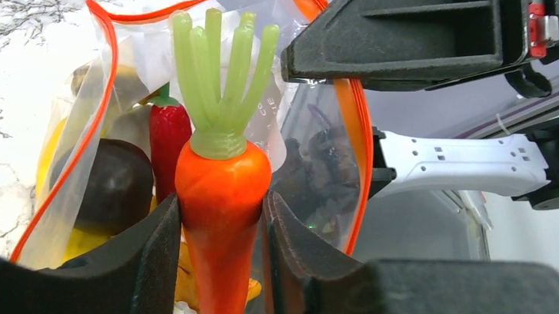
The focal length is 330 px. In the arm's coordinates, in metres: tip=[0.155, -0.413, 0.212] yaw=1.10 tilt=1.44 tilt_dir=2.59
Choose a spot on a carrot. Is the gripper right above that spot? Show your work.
Carrot: at (221, 189)
Going straight down, the gripper lands at: (222, 199)
Offset right in the image ≈ -0.014 m
Offset up in the image ≈ -0.007 m, ignoring height (the point only appears above the landing spot because of the viewpoint)
Image right, in the arm's axes = (cos(yaw), sin(yaw)) = (cos(1.10), sin(1.10)) = (0.454, 0.891)
Image up, in the arm's axes = (-sin(yaw), cos(yaw)) = (-0.891, 0.454)
Move = offset right × image right + offset up × image up = -0.014 × (0.454, 0.891) + (-0.007) × (-0.891, 0.454) = (0.000, -0.016) m
Target = tip + move = (0.155, -0.413) + (0.000, -0.016) = (0.155, -0.429) m
Distance to move = √(0.000² + (-0.016)²) = 0.016 m
Lined up (within 0.02 m)? 0.016 < 0.02, so yes
